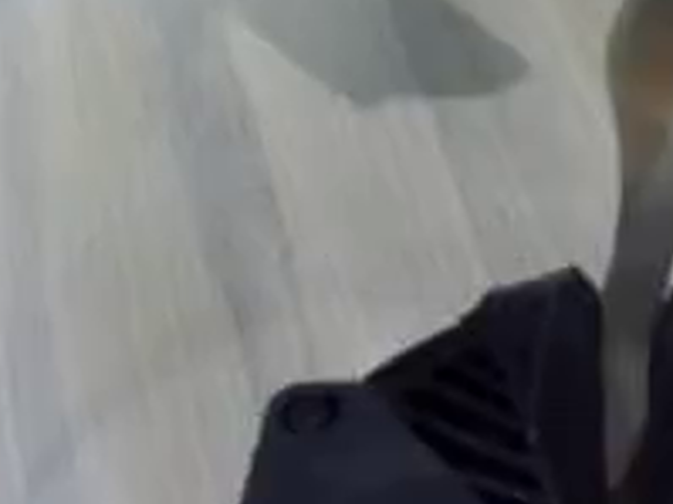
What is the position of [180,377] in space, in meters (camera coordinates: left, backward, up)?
(0.037, -0.323, -0.031)

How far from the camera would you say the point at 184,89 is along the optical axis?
1.203ft

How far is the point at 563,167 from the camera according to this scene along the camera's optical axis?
0.320 meters

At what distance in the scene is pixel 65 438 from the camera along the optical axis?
1.061 feet

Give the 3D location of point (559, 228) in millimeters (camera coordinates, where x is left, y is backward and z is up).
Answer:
(-57, -312, 6)

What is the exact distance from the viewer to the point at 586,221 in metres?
0.311

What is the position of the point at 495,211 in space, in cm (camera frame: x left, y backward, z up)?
(-4.1, -32.0, 1.0)

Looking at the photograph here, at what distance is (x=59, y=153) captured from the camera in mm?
368

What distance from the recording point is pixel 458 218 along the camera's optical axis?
322mm

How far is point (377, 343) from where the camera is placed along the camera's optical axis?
311mm

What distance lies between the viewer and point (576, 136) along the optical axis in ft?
1.061

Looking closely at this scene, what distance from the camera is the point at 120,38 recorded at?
1.254 feet
